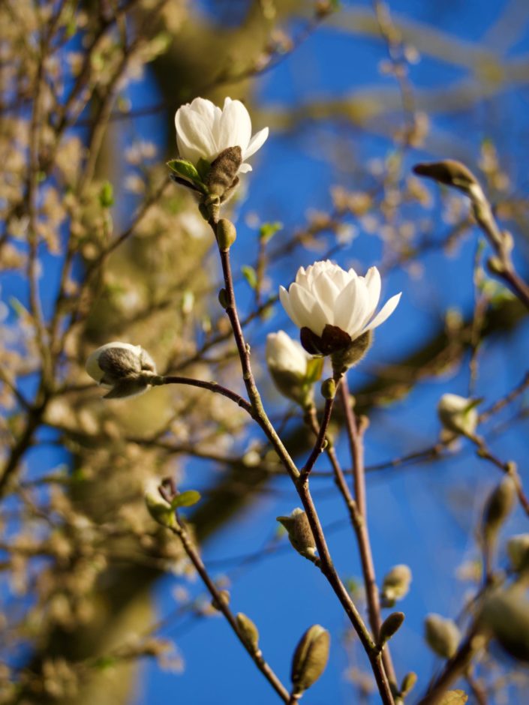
The slender stem at <363, 525> lies at roughly 562 millimetres from the camera.
The depth of the magnolia bud at <292, 367> is 575 millimetres.
The real-world distance between the slender stem at <363, 525> and the magnolia bud at <292, 367> is approximately 95 millimetres.
The z-distance from the camera to the fuzzy bud casing at <121, 369> is 504 millimetres.
The z-distance from the camera to the white petal at <353, 307> is 473 millimetres.
Out of pixel <203, 159> and pixel <446, 409>, closest to the camera is pixel <203, 159>.
Measured from the camera, the open magnolia blossom at <335, 306> is 475 millimetres away.
Depth comparison of pixel <211, 138> and pixel <278, 369>: the farther is pixel <278, 369>.
